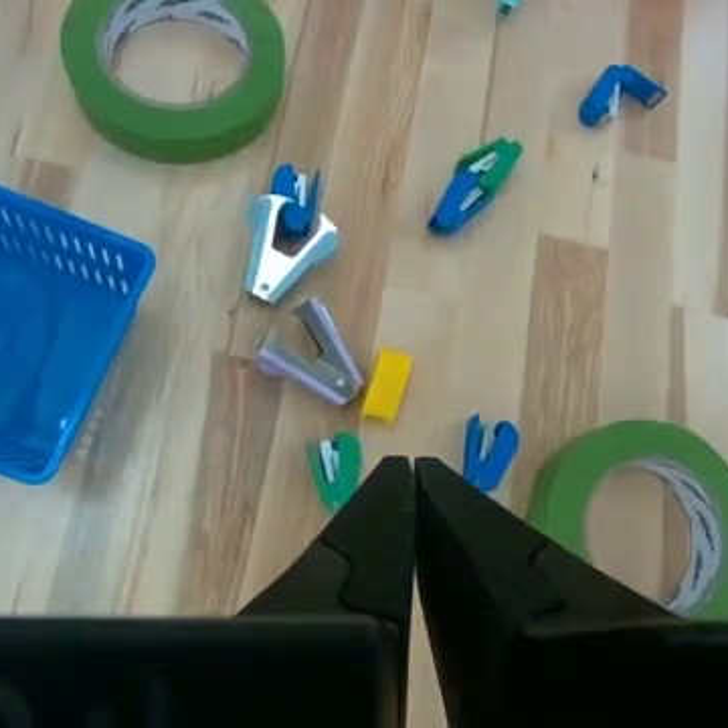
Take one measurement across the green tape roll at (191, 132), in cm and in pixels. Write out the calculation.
True size ≈ 11.1 cm
Edges: (71, 81), (282, 81)
Size in the image = 282 − 71 = 211 px
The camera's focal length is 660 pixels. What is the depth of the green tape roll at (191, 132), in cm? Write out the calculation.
Distance = focal length × true size / size in the image = 660 × 11.1 / 211 = 34.7 cm
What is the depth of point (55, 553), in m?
0.307
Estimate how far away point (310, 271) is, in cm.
36.4
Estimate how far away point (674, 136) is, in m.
0.431
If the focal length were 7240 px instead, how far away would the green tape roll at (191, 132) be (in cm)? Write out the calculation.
Distance = focal length × true size / size in the image = 7240 × 11.1 / 211 = 380.9 cm
